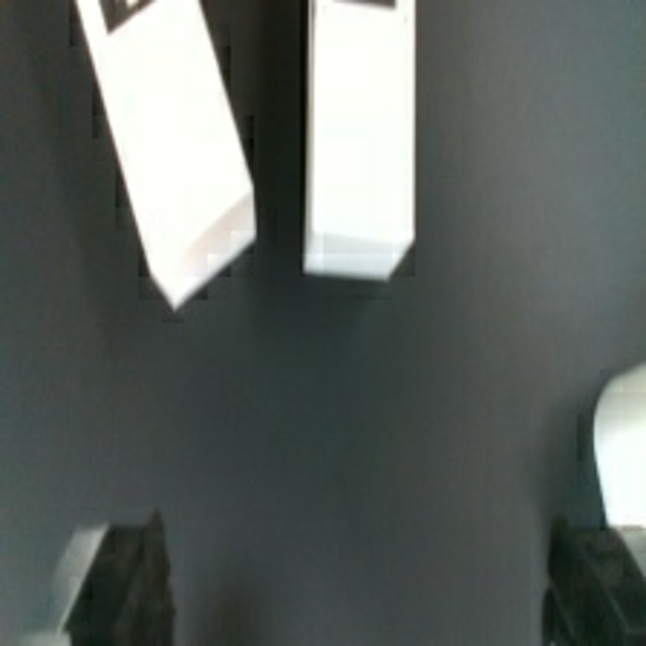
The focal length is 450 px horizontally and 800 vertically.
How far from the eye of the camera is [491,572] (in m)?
0.157

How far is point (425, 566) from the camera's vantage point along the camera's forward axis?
0.508 ft

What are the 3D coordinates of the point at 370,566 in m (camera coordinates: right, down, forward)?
(0.014, 0.047, 0.153)

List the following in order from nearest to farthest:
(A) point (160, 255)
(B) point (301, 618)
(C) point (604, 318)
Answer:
1. (A) point (160, 255)
2. (B) point (301, 618)
3. (C) point (604, 318)

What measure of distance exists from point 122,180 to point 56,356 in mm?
39

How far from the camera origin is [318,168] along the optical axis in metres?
0.131

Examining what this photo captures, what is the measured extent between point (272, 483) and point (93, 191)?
0.082 m

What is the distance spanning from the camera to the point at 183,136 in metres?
0.127

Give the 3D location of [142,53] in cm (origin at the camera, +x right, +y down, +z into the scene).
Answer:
(-5.2, -4.2, 12.8)

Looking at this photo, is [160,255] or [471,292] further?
[471,292]

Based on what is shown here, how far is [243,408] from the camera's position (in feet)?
0.502

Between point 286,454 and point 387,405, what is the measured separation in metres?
0.036

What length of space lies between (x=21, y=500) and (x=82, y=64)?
8.4 centimetres

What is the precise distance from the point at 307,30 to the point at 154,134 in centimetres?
6.6

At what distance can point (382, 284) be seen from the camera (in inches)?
6.40

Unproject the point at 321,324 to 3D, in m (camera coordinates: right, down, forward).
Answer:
(-0.002, 0.001, 0.159)

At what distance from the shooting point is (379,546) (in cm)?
15.4

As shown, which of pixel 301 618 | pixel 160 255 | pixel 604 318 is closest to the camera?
pixel 160 255

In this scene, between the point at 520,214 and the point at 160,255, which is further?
the point at 520,214

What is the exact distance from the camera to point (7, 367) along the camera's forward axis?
0.480 feet

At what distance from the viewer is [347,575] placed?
5.97 inches

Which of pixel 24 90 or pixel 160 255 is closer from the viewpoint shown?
pixel 160 255
